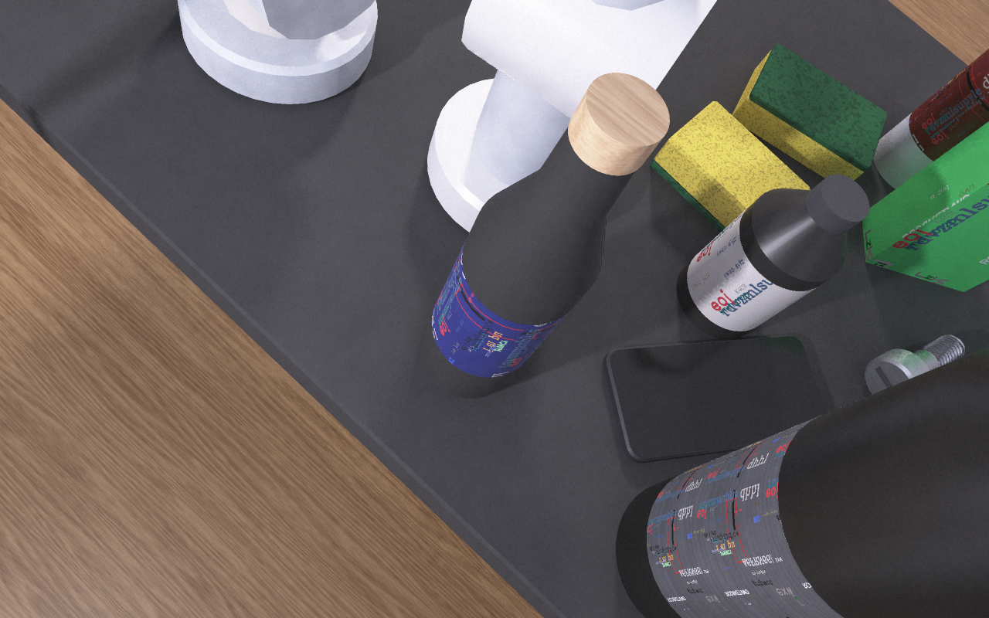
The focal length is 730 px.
The depth of the spot at (470,218) is 463 mm.
Of the bottle at (770,256) and the sponge at (721,166), the one with the larger depth is the sponge.
In the real scene, the sponge at (721,166) and the bottle at (770,256) are separated by 124 mm, point to point.
Looking at the spot at (36,324) and the spot at (301,348), the camera sits closer to the spot at (301,348).
Of the spot at (504,208) and the spot at (906,613), the one with the larger depth is the spot at (504,208).
In the comparison between the spot at (917,104) and the spot at (348,58), the closer to the camera is the spot at (348,58).
